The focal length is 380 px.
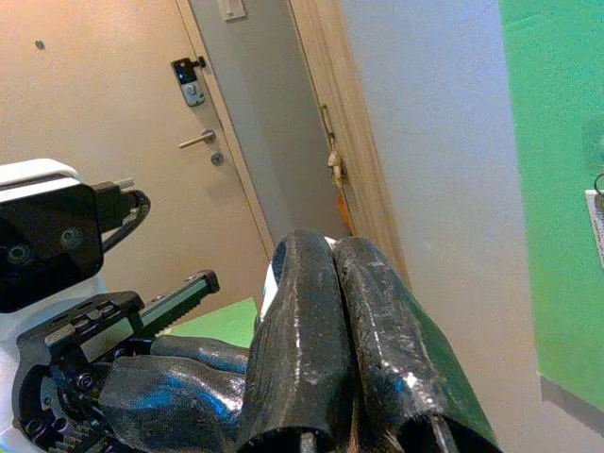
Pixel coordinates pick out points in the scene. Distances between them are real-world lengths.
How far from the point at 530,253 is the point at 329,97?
2.361 ft

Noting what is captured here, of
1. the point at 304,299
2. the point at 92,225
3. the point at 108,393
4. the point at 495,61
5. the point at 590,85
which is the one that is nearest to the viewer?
the point at 304,299

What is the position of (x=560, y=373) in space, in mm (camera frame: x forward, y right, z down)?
(453, 318, 181)

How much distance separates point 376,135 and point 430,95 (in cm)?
19.5

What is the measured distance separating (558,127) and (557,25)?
8.8cm

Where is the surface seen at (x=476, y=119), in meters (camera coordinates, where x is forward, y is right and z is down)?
(0.456, 0.217, -0.125)

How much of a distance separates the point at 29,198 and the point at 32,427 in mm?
80

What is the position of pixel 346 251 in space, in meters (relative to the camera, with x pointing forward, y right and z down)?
(0.085, 0.011, 0.006)

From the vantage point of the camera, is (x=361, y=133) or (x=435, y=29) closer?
(x=435, y=29)

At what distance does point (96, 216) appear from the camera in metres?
0.151

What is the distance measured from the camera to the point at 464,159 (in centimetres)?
49.9

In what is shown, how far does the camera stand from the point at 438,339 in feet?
0.202

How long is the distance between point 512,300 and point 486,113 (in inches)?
9.73

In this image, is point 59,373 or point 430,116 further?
point 430,116

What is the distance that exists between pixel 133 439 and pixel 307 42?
93.0 cm

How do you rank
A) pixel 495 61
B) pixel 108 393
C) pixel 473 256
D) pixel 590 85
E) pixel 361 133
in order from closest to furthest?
pixel 108 393 < pixel 590 85 < pixel 495 61 < pixel 473 256 < pixel 361 133

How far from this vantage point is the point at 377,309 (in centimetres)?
6.5

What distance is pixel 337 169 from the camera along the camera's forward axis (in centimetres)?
109.5

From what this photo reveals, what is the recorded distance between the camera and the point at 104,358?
0.133 meters

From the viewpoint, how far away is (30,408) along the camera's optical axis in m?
0.134

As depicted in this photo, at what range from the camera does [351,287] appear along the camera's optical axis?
0.234 feet

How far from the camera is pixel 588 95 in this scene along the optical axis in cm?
32.0

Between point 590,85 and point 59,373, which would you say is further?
point 590,85
